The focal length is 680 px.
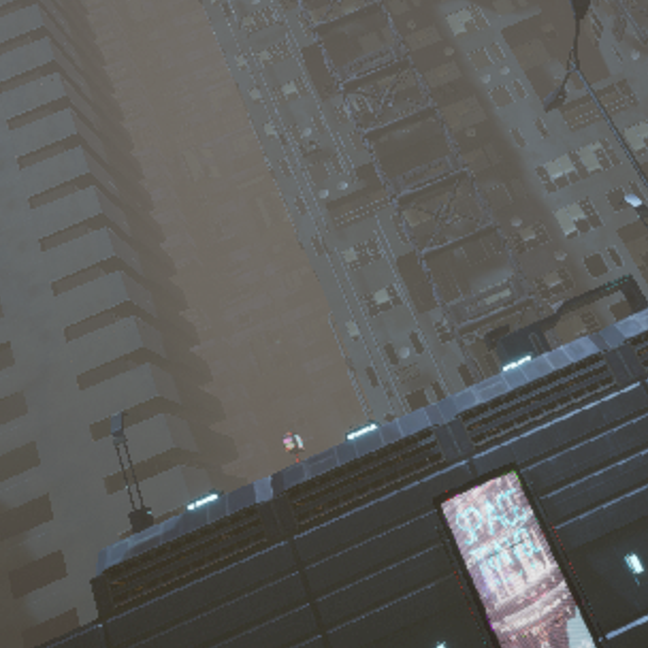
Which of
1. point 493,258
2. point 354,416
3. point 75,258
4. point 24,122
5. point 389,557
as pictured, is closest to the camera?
point 389,557

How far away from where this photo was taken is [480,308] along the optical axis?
34.0 metres

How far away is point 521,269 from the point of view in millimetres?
33764

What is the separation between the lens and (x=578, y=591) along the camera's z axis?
19347 mm

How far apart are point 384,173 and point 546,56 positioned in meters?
15.1

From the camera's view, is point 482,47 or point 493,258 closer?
point 493,258

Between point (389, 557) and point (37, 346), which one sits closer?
point (389, 557)

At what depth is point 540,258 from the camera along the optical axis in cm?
3661

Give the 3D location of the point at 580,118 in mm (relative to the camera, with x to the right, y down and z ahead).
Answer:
(15691, -12523, 39494)

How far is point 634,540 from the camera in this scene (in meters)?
19.4

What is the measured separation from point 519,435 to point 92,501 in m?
25.1

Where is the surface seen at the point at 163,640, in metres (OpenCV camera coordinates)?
(-4.58, 9.27, 21.10)

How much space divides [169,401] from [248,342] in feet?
103

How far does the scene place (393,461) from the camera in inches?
855

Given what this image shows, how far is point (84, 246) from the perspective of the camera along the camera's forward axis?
42.0m

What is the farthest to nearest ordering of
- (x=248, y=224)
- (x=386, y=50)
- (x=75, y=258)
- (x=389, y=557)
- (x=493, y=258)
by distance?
1. (x=248, y=224)
2. (x=75, y=258)
3. (x=386, y=50)
4. (x=493, y=258)
5. (x=389, y=557)

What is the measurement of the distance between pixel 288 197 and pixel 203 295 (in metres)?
34.0

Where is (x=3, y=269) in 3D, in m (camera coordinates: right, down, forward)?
(-18.45, -3.25, 42.51)

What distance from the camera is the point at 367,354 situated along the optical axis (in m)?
40.1

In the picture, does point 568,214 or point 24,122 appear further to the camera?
point 24,122

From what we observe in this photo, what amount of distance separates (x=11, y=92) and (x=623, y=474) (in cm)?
4364

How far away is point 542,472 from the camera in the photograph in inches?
796

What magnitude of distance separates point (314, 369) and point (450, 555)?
51.3 meters
